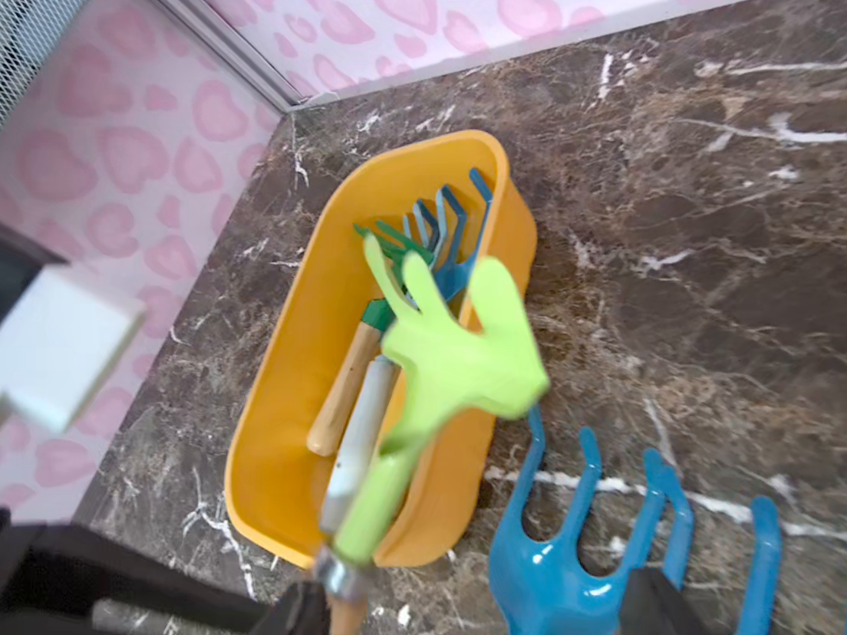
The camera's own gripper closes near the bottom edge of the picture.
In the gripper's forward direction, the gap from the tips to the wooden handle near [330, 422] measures 220 millimeters.
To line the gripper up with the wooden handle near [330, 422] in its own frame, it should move 95 millimeters to the left and 127 millimeters down.
